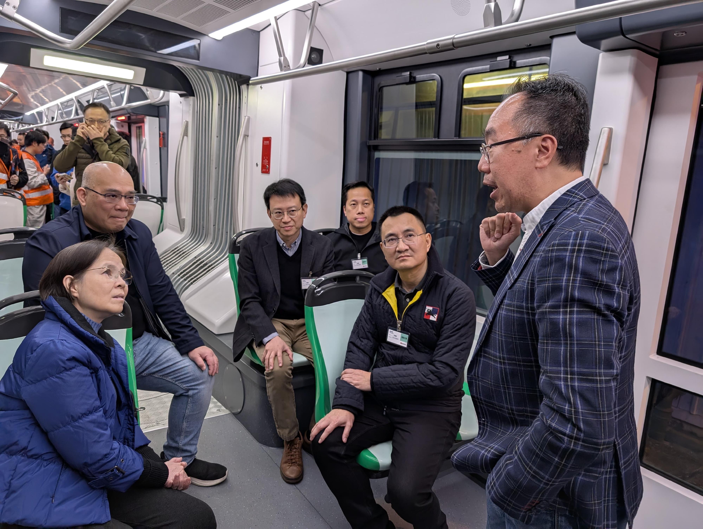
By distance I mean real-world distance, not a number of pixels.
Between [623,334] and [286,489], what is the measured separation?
7.34 ft

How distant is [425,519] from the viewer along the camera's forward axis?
210cm

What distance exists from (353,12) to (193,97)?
259 centimetres

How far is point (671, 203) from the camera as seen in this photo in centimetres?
226

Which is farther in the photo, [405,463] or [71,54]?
[71,54]

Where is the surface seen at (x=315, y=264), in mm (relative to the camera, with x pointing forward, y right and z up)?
(3268, -245, -3)

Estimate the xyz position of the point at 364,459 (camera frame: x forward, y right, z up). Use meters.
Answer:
(2.19, 0.06, -0.89)

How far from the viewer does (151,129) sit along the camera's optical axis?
862 cm

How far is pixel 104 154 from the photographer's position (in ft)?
14.4

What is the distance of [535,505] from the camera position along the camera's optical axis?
3.65 feet

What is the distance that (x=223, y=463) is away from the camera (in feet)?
9.65

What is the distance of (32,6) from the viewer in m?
3.12

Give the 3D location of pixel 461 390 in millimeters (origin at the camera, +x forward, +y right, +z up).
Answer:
(2369, 545, -625)

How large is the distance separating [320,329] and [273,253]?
33.4 inches

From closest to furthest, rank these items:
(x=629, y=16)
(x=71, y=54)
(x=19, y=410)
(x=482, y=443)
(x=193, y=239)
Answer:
(x=482, y=443) < (x=19, y=410) < (x=629, y=16) < (x=71, y=54) < (x=193, y=239)

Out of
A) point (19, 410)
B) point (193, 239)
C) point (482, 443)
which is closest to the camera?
point (482, 443)

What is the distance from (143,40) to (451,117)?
2.36 meters

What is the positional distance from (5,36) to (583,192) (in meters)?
4.03

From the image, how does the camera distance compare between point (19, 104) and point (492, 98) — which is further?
point (19, 104)

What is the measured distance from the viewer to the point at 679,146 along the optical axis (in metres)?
2.22

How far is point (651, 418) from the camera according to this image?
2.45 metres

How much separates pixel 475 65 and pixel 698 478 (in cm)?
274

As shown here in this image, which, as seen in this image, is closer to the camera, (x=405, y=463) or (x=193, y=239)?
(x=405, y=463)
